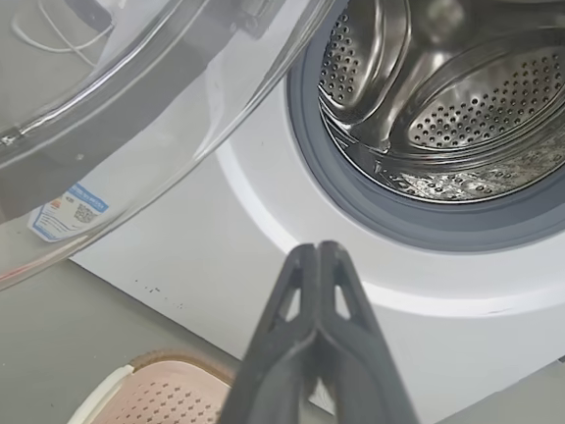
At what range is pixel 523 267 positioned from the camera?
19.99 inches

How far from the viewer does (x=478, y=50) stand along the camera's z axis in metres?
0.76

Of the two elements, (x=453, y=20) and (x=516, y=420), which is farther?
(x=516, y=420)

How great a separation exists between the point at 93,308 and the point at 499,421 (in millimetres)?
829

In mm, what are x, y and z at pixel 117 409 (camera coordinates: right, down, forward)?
(-164, 197, 489)

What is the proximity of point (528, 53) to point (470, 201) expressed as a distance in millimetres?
361

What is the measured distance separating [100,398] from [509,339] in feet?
1.43

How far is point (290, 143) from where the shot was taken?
19.39 inches

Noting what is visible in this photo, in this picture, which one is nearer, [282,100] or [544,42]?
[282,100]

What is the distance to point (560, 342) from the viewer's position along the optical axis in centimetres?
52.8

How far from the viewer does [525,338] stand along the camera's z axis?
0.54 meters

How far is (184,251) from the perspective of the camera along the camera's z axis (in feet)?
1.91

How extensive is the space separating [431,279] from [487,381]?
0.17 metres

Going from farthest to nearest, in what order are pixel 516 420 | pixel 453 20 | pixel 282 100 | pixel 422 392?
pixel 516 420, pixel 453 20, pixel 422 392, pixel 282 100

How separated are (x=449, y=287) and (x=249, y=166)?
0.27 meters

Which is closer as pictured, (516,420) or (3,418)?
(3,418)

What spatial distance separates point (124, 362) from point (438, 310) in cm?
39.3

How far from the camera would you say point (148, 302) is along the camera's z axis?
65.1 centimetres

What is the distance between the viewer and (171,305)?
645 millimetres

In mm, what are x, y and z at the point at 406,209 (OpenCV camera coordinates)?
(136, -2, 524)

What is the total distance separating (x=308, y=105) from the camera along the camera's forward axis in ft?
1.53

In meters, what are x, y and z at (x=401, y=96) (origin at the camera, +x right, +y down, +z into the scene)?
(0.207, -0.201, 0.836)

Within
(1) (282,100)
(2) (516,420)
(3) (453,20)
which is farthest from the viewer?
(2) (516,420)
